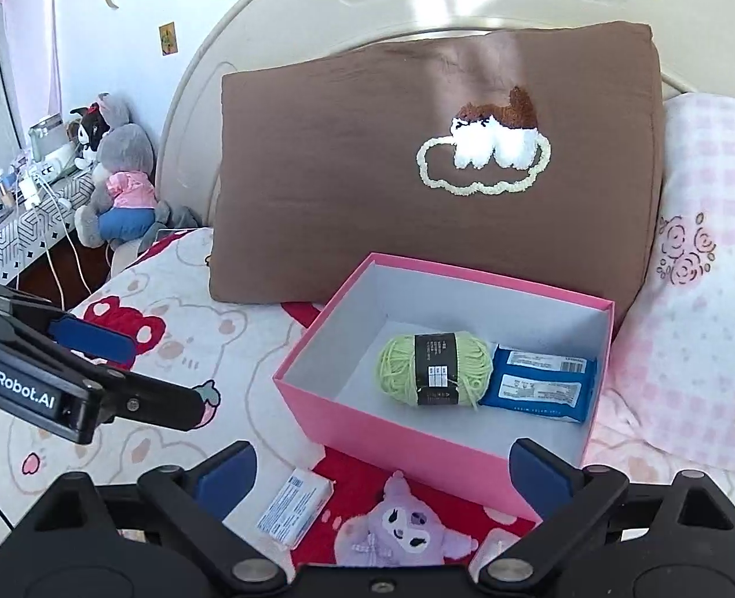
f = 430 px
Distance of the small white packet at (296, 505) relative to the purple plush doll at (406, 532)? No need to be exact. 12 cm.
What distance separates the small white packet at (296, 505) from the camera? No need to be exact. 38 cm.
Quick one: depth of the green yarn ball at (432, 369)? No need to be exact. 42 cm.
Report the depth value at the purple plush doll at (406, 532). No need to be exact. 32 cm.
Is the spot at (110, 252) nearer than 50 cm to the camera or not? No.
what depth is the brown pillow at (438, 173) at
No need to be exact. 46 cm.
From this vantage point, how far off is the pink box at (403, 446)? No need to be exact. 35 cm.
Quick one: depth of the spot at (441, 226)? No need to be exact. 48 cm.
